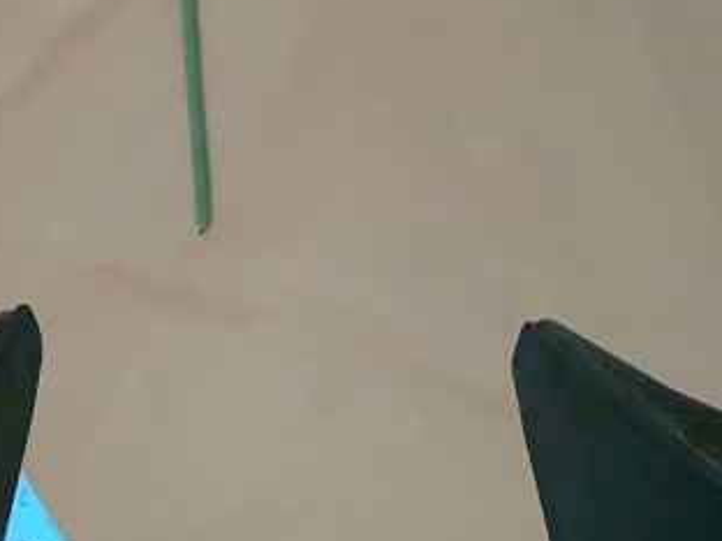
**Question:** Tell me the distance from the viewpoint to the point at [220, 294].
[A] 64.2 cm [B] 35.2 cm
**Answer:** [B] 35.2 cm

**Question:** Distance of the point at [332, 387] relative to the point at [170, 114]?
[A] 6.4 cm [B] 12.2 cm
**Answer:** [B] 12.2 cm

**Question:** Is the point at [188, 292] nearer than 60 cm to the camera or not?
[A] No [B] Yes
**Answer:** [B] Yes

